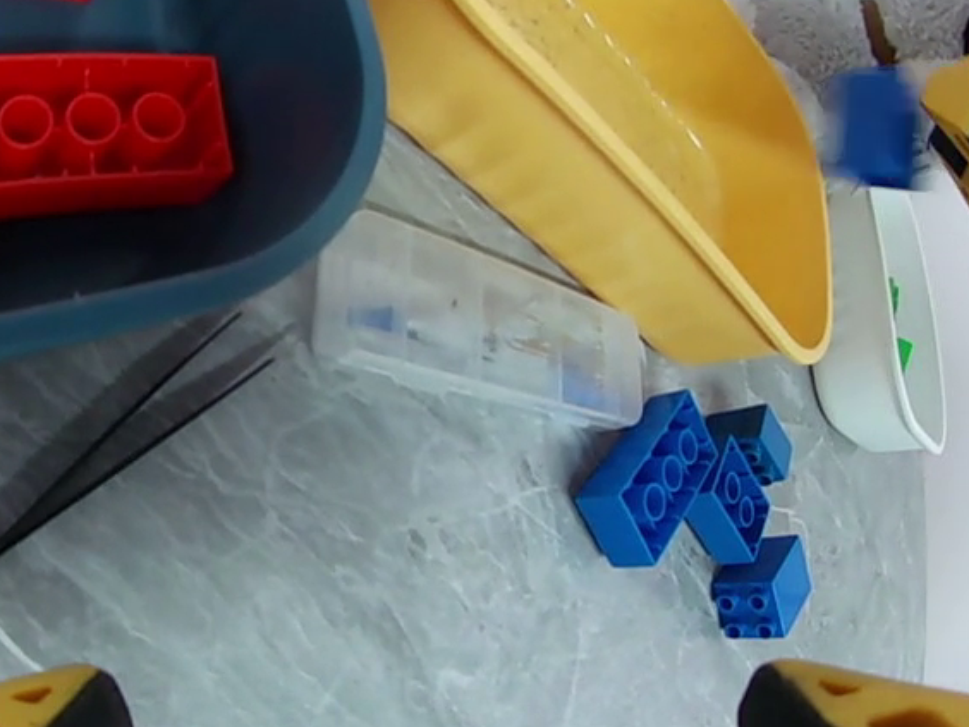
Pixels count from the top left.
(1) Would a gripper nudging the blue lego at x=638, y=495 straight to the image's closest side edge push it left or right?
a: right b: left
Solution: a
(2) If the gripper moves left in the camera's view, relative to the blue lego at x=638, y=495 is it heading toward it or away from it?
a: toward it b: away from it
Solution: b
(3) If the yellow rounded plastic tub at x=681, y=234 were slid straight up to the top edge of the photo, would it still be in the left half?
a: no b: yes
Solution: a
